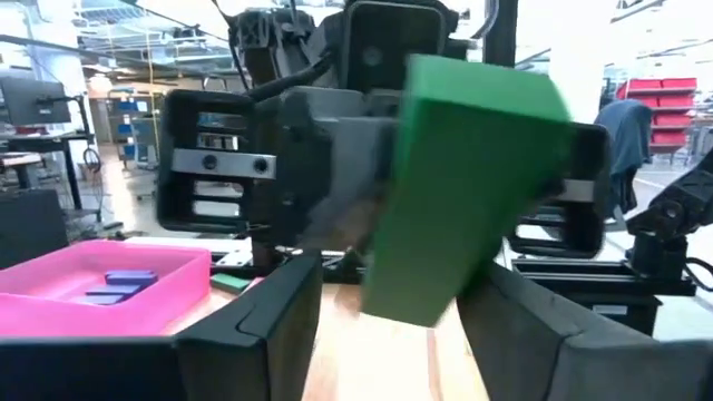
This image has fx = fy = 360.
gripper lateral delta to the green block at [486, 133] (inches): right by 0.5
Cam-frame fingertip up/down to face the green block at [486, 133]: up
